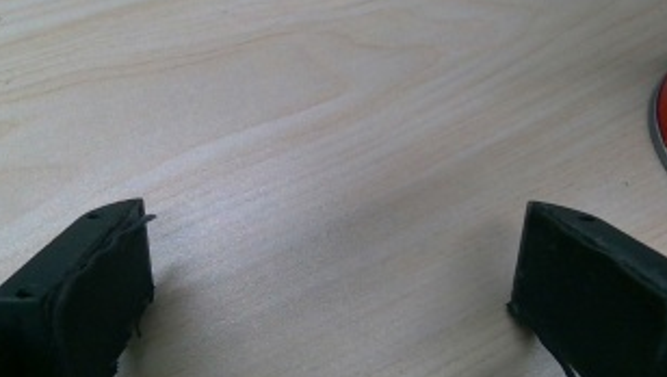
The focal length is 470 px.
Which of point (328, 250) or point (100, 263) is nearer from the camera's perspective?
point (100, 263)

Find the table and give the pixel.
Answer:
(269,76)

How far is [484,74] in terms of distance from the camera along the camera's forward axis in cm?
14.2

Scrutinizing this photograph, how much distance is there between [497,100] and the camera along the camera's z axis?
0.137m

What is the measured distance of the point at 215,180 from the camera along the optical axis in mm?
116

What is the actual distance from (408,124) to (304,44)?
0.041 meters

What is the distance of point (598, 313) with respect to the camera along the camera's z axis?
0.073 meters

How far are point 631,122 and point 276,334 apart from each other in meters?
0.113

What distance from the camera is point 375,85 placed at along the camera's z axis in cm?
13.7

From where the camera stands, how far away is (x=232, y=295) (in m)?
0.101

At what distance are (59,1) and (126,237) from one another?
0.366 ft

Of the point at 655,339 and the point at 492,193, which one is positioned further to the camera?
the point at 492,193

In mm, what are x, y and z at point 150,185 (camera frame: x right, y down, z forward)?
(-46, -1, 113)

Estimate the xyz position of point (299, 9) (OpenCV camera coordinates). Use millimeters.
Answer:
(-11, -57, 151)

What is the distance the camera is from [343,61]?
0.460 ft

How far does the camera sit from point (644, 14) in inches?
6.39

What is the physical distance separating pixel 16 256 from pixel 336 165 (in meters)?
0.079

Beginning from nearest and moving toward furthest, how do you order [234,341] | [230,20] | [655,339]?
[655,339]
[234,341]
[230,20]
